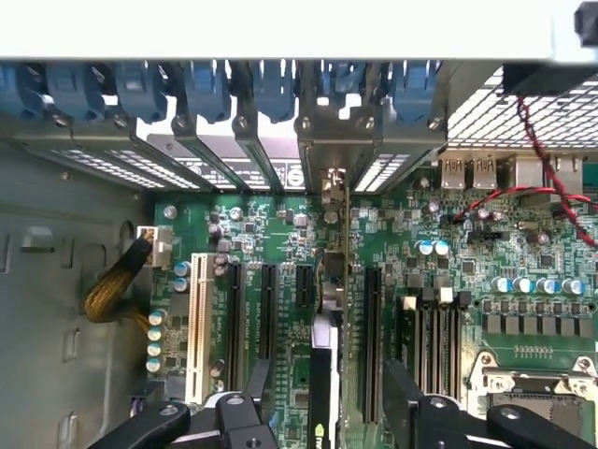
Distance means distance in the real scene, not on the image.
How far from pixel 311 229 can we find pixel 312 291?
1.47 inches

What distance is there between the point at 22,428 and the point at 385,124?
175mm

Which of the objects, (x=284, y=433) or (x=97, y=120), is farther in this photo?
(x=284, y=433)

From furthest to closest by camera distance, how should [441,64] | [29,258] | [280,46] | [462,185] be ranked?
[462,185] → [29,258] → [441,64] → [280,46]

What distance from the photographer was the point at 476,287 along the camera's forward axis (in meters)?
0.22

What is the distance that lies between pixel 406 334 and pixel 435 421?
0.12m

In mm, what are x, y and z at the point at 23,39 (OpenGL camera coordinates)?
(-59, 41, -79)

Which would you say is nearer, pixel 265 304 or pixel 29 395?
pixel 29 395

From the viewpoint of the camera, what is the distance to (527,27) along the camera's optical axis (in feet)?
0.24

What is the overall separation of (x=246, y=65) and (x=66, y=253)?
0.394ft

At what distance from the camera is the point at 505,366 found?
0.706ft

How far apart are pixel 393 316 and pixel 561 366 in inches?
3.98

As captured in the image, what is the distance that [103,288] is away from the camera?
16.0cm

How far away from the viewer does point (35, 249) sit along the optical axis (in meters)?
0.14

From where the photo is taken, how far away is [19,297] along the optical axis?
0.14 m

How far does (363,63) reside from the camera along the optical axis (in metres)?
0.10

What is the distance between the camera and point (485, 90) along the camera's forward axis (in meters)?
0.12

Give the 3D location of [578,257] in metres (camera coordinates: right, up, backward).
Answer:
(0.168, -0.017, -0.217)

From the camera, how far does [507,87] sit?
0.321ft

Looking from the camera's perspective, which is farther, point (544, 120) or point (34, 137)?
point (544, 120)

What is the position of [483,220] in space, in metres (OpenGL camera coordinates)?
(0.111, 0.005, -0.219)

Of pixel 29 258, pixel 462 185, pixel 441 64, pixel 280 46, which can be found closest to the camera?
pixel 280 46

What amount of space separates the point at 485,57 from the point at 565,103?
0.08 meters
